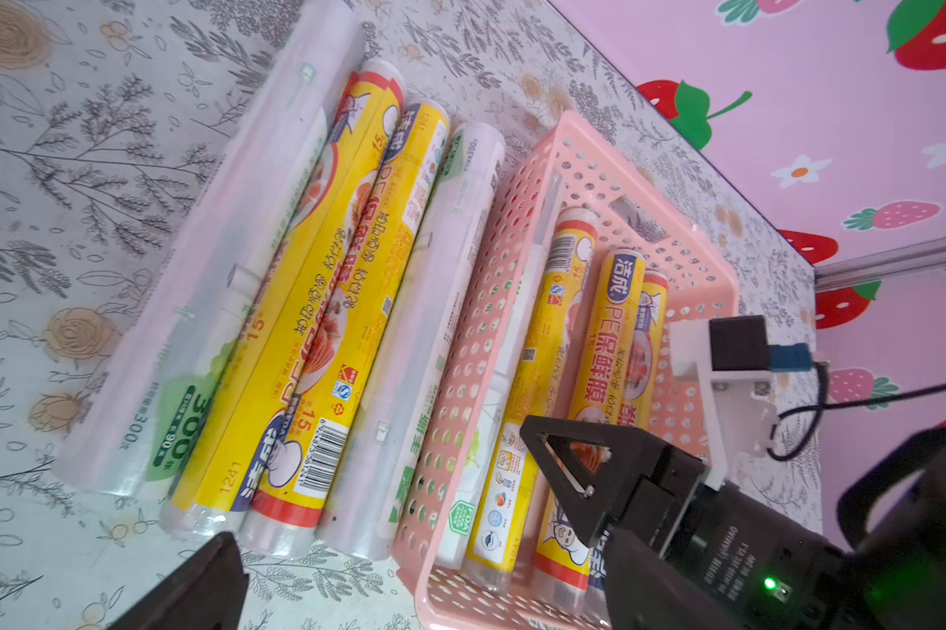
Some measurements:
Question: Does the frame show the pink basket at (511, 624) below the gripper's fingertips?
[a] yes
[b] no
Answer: a

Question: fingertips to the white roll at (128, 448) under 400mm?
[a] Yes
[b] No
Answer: a

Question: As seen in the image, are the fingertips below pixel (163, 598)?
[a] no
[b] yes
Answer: a

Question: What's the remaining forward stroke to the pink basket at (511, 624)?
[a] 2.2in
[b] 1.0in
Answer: a

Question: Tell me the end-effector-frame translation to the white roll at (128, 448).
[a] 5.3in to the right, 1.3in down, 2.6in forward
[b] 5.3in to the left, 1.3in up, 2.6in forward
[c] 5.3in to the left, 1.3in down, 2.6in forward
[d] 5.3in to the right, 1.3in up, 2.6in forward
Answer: c

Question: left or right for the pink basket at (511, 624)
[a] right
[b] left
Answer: a

